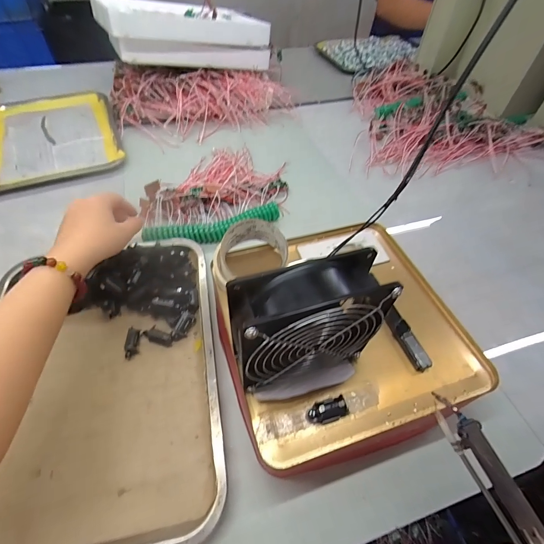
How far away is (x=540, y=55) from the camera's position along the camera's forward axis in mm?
640

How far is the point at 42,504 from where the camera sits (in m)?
0.267

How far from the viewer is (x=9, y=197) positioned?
52.4 centimetres

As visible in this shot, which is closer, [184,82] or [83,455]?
[83,455]

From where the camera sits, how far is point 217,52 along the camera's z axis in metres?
0.696

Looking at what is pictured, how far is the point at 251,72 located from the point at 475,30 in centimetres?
55.7

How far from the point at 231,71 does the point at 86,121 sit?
0.347 metres

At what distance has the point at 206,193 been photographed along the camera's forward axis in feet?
1.602

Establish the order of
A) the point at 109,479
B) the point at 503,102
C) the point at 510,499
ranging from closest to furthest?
the point at 510,499
the point at 109,479
the point at 503,102

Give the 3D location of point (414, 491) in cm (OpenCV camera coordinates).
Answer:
(12.6, 19.5, 27.1)

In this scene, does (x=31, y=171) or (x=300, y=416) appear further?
(x=31, y=171)

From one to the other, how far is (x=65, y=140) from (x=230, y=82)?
372mm

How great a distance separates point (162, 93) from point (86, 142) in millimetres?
189

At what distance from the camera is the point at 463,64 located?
806mm

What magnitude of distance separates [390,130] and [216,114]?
1.251ft

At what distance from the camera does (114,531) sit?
0.852 feet

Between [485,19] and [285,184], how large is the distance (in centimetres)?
67.9

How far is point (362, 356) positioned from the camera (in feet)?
0.988

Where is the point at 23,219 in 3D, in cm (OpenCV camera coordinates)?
(-40.3, -8.5, 49.4)

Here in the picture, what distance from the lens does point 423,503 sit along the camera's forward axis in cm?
26.5

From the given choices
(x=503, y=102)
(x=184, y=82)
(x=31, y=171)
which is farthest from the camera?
(x=503, y=102)

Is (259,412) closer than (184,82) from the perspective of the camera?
Yes

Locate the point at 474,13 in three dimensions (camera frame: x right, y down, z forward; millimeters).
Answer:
(466, -594, 711)
